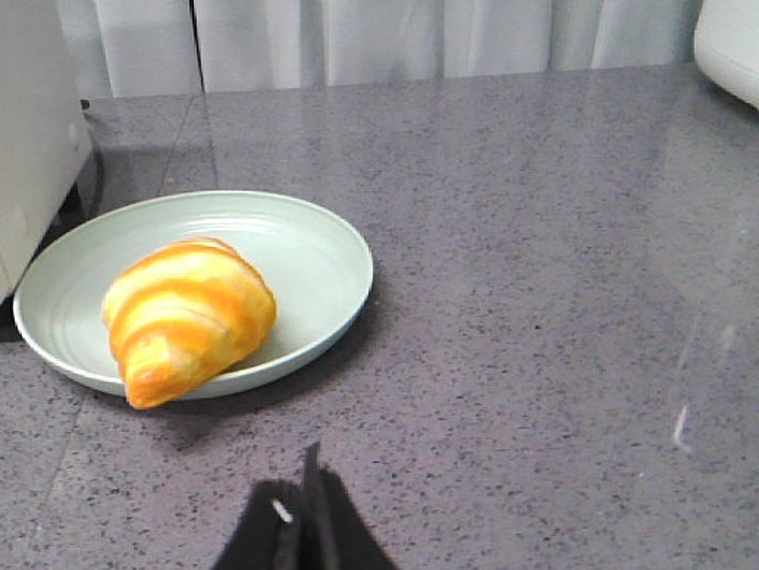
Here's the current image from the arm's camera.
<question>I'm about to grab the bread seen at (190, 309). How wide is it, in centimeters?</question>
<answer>7.7 cm</answer>
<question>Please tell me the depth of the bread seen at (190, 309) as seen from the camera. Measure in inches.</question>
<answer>12.4 in</answer>
